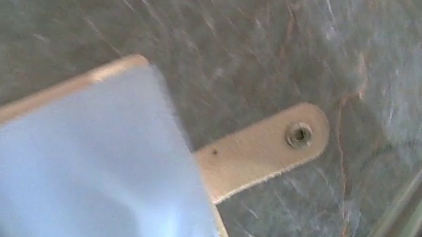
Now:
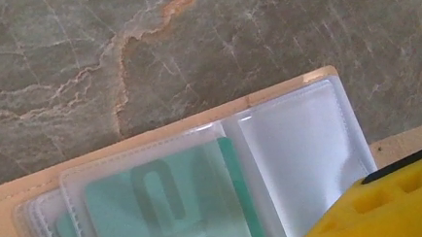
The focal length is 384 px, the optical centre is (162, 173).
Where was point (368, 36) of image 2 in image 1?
[208, 8]
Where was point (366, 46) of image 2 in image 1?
[204, 20]
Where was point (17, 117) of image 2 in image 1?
out of view
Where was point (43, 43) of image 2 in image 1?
out of view
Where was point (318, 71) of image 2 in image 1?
[124, 62]
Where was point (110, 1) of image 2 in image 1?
out of view
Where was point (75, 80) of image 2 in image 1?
out of view
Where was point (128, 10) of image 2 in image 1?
out of view
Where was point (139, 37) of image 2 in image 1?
out of view
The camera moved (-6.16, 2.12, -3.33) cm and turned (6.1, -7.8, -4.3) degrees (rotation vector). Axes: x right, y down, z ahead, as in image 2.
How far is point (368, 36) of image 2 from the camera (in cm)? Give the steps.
In image 1: (208, 8)
Lens distortion: small
With the camera's turn undone = (208, 8) rotated by (-6.1, 7.8, 4.3) degrees = (270, 56)
Shift in x = 270 - 368 = -98 px
Pixels from centre = 270 - 162 = 108 px
Depth = (focal length * move right - pixels from centre * move ahead) / shift = (384 * (-6.16) - 108 * (-3.33)) / (-98) = (-2365.44 - (-359.64)) / (-98) = -2005.8 / (-98) = 20.5 cm
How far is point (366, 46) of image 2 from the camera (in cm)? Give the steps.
In image 1: (204, 20)
Lens distortion: small
With the camera's turn undone = (204, 20) rotated by (-6.1, 7.8, 4.3) degrees = (265, 68)
Shift in x = 265 - 366 = -101 px
Pixels from centre = 265 - 162 = 103 px
Depth = (focal length * move right - pixels from centre * move ahead) / shift = (384 * (-6.16) - 103 * (-3.33)) / (-101) = (-2365.44 - (-342.99)) / (-101) = -2022.45 / (-101) = 20.0 cm
